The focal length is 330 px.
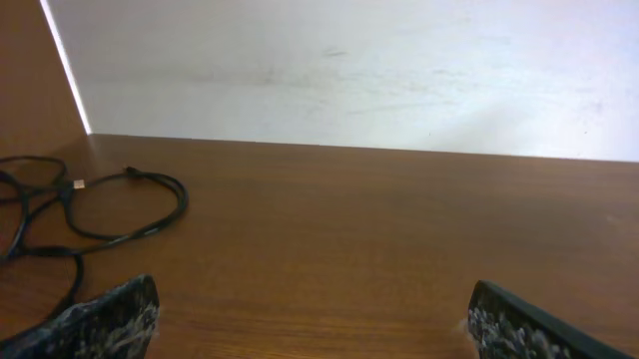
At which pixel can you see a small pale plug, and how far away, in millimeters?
[79,184], 493 millimeters

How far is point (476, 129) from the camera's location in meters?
0.587

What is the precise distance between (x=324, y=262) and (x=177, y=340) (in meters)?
0.158

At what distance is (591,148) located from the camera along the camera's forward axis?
577 millimetres

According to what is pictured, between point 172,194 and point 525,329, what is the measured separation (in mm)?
483

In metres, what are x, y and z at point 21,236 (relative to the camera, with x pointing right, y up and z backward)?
(-0.357, -0.068, -0.384)

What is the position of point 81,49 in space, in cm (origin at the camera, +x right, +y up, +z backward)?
(-45.1, 24.7, -60.5)

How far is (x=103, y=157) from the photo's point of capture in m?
0.588

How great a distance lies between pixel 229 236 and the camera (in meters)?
0.392

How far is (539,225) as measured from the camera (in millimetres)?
415

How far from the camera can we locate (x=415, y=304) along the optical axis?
30.7 cm

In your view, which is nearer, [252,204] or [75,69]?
[252,204]

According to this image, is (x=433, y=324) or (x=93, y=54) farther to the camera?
(x=93, y=54)

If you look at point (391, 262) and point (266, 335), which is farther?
point (391, 262)

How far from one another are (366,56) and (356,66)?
0.023 m

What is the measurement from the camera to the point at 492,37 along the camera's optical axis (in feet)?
1.680

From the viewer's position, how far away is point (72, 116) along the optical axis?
644 mm

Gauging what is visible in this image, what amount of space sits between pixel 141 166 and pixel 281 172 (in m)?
0.244
